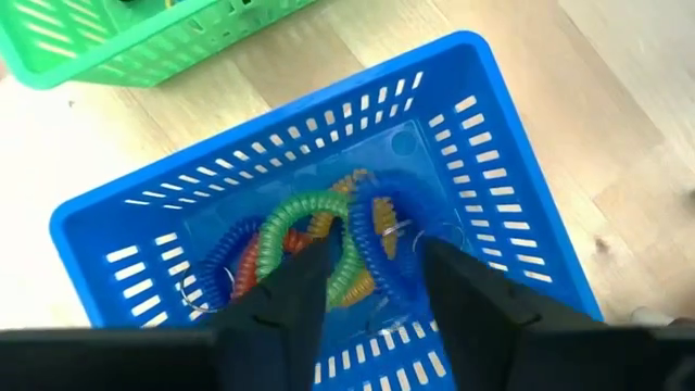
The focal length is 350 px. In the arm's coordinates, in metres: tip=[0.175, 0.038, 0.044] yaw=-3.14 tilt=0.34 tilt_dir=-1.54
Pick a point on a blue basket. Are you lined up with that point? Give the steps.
Blue basket: at (418, 117)
Spot straight below the gripper: (373, 239)
Gap right in the picture ≈ 0.023 m
Gap up in the picture ≈ 0.054 m
Picture right, in the arm's axes = (cos(yaw), sin(yaw)) = (cos(-3.14), sin(-3.14)) = (-1.000, -0.002)
Picture up, in the arm's axes = (-sin(yaw), cos(yaw)) = (0.002, -1.000)
Move = gap right · picture right + gap up · picture up = 0.023 · (-1.000, -0.002) + 0.054 · (0.002, -1.000) = (-0.023, -0.054) m
Target = tip + move = (0.175, 0.038) + (-0.023, -0.054) = (0.152, -0.016) m
Distance to move = √((-0.023)² + (-0.054)²) = 0.059 m
Lined up (within 0.02 m)? 0.059 ≥ 0.02, so no
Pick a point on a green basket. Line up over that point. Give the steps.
Green basket: at (116, 42)
Spot straight below the gripper: (373, 239)
Gap right in the picture ≈ -0.086 m
Gap up in the picture ≈ 0.067 m
Picture right, in the arm's axes = (cos(yaw), sin(yaw)) = (cos(-3.14), sin(-3.14)) = (-1.000, -0.002)
Picture up, in the arm's axes = (-sin(yaw), cos(yaw)) = (0.002, -1.000)
Move = gap right · picture right + gap up · picture up = -0.086 · (-1.000, -0.002) + 0.067 · (0.002, -1.000) = (0.086, -0.067) m
Target = tip + move = (0.175, 0.038) + (0.086, -0.067) = (0.261, -0.029) m
Distance to move = √(0.086² + (-0.067)²) = 0.109 m
Lined up before moving (within 0.02 m)? 0.109 ≥ 0.02, so no
